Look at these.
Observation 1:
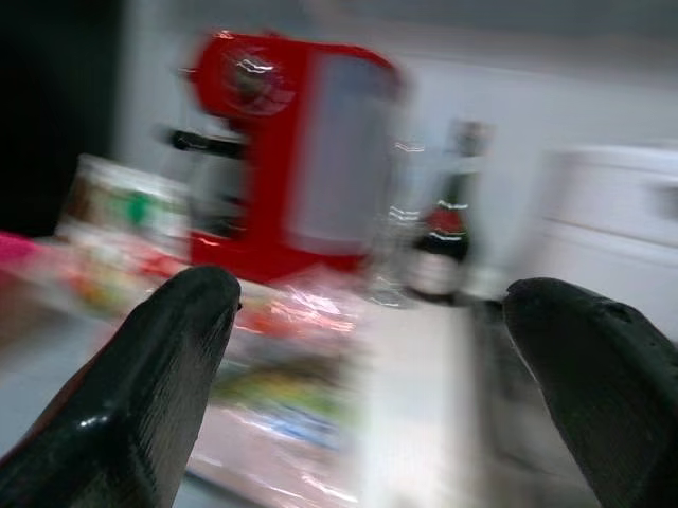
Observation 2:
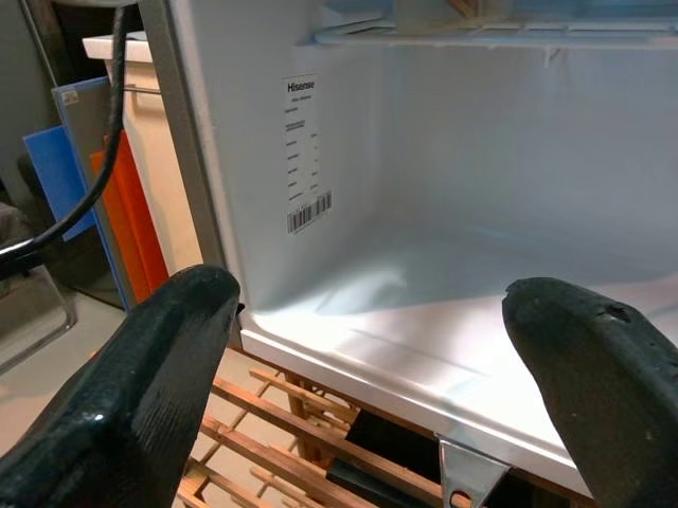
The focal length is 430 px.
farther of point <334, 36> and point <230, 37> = point <334, 36>
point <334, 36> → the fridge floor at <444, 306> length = 212 mm
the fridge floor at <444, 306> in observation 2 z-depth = 323 mm
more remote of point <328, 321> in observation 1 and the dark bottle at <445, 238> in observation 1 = the dark bottle at <445, 238> in observation 1
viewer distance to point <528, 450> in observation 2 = 231 mm
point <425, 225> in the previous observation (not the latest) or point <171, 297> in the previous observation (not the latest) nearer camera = point <171, 297> in the previous observation (not the latest)
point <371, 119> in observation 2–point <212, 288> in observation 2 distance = 341 mm
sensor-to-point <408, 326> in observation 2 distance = 309 mm
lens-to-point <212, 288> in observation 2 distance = 89 mm
